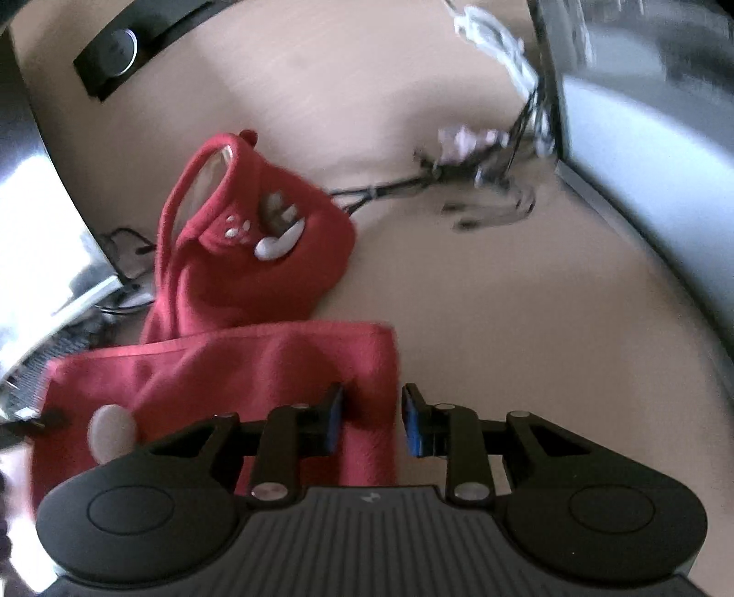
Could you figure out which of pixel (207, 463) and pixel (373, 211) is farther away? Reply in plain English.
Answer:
Farther: pixel (373, 211)
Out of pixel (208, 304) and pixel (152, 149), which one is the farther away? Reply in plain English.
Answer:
That would be pixel (152, 149).
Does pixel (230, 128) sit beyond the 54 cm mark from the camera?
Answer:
no
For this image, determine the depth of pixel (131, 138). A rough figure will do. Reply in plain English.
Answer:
Depth: 32 cm.
